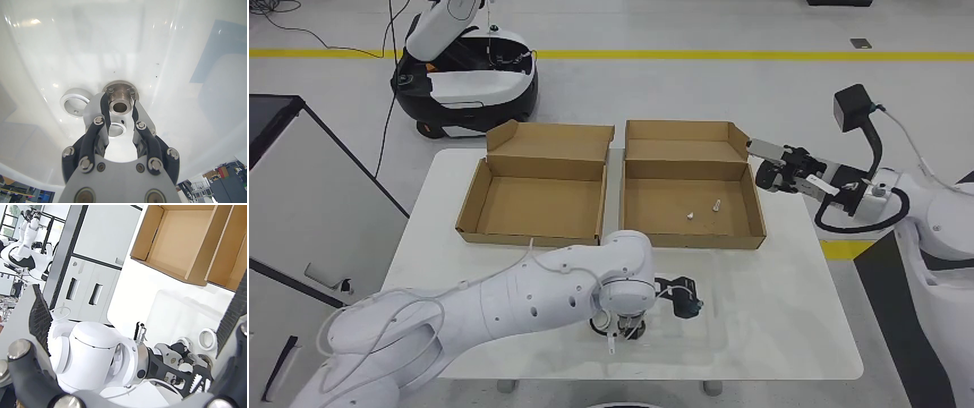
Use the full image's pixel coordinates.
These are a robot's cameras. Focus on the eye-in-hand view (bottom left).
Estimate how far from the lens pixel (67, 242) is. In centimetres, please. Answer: 105.0
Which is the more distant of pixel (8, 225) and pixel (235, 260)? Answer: pixel (8, 225)
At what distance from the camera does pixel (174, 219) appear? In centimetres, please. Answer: 63.5
